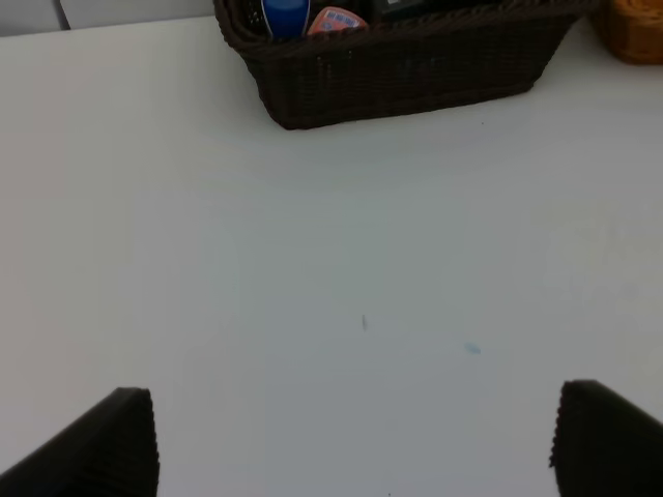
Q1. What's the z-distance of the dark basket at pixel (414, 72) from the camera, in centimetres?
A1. 46.7 centimetres

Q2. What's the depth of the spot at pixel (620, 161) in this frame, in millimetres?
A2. 484 millimetres

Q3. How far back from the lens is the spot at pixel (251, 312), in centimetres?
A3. 40.5 centimetres

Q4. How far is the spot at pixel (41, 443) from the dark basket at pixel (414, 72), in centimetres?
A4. 34.6 centimetres

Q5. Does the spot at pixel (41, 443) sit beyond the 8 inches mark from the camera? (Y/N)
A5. Y

